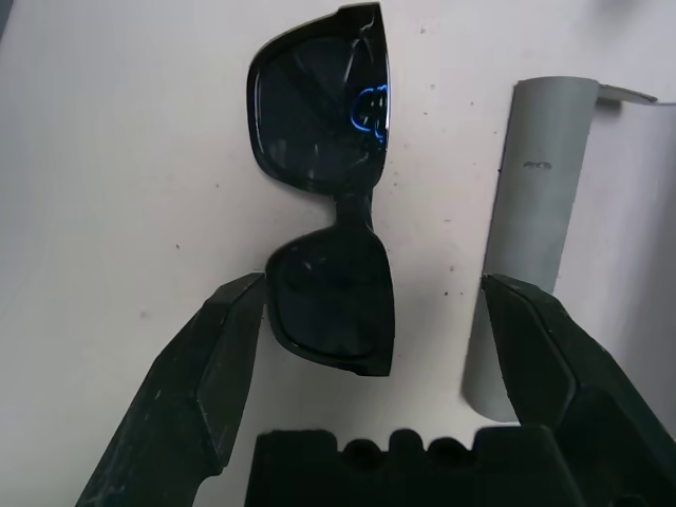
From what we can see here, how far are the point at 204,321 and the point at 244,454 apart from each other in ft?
0.446

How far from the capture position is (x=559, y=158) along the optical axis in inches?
6.74

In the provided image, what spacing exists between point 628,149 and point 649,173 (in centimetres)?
2.0

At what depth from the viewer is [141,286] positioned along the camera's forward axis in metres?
0.169

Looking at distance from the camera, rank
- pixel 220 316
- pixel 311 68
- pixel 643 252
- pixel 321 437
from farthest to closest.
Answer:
pixel 643 252
pixel 311 68
pixel 220 316
pixel 321 437

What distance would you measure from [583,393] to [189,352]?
0.252 feet

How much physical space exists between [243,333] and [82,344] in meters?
0.104

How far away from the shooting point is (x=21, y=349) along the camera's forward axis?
16.5 centimetres

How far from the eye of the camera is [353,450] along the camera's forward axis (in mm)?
63

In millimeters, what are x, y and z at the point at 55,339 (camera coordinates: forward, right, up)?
(167, -111, -35)

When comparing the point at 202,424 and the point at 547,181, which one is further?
the point at 547,181

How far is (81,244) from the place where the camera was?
15.9 cm

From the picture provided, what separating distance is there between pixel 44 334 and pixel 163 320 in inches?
1.77

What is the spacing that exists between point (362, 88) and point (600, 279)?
0.169 meters

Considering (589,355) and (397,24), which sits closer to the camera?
(589,355)

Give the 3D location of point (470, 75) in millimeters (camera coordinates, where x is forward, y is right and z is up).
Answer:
(176, 59, 75)

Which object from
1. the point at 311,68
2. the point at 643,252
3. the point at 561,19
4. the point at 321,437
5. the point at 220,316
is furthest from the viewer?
the point at 643,252

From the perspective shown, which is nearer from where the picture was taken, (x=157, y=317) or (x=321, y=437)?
(x=321, y=437)

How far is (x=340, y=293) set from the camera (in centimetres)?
17.3

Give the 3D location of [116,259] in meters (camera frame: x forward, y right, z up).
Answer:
(0.164, -0.085, -0.003)

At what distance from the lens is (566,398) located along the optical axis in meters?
0.080

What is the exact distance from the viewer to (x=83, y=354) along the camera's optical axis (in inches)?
6.74

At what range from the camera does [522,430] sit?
0.062 m
